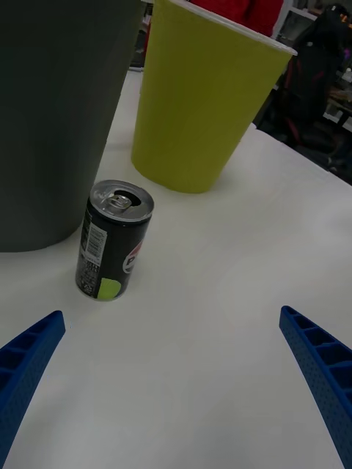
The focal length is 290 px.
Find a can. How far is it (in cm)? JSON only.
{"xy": [115, 223], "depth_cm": 21.2}
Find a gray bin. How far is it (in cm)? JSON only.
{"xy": [61, 82], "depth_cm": 18.4}
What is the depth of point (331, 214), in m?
0.589
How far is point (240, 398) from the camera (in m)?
0.245
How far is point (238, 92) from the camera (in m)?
0.357
